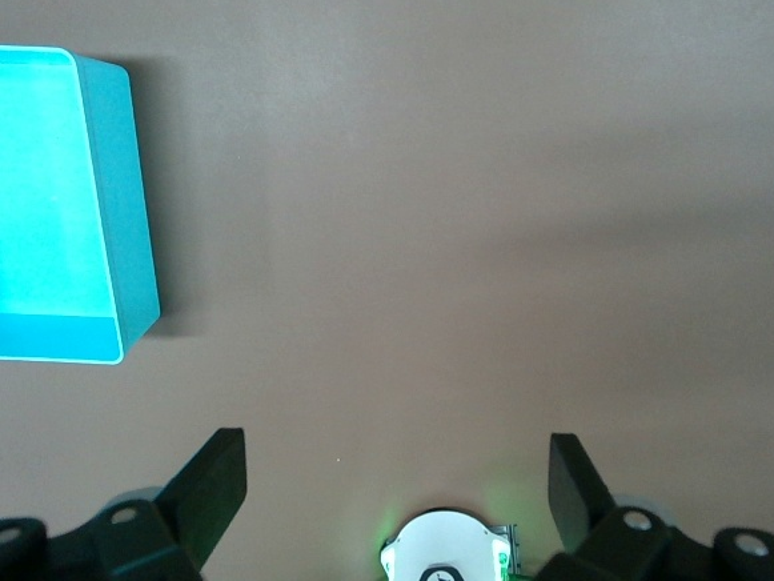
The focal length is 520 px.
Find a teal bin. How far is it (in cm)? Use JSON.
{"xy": [77, 284], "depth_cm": 64.2}
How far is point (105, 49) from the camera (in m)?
0.56
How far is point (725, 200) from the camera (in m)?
0.60
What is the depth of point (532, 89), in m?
0.56
